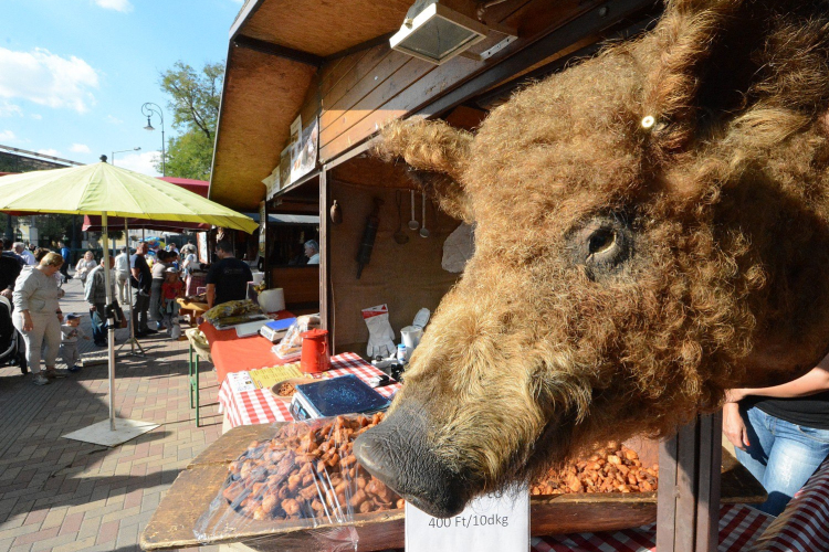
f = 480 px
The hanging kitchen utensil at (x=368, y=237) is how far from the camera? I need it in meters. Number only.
2.5
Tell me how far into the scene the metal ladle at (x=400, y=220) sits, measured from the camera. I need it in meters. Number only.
2.6
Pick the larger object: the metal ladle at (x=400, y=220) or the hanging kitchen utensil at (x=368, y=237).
hanging kitchen utensil
